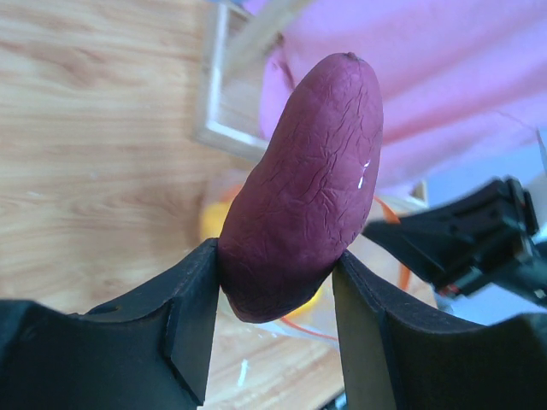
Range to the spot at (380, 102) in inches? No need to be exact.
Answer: approximately 5 in
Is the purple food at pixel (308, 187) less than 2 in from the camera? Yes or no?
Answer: no
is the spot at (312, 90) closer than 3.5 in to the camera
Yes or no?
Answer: no
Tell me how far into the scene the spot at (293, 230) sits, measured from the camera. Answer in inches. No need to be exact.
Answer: approximately 5 in
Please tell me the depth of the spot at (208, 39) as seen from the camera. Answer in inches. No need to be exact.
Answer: approximately 21 in
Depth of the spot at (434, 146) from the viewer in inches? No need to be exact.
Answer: approximately 14 in
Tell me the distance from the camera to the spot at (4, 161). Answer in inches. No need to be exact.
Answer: approximately 14 in
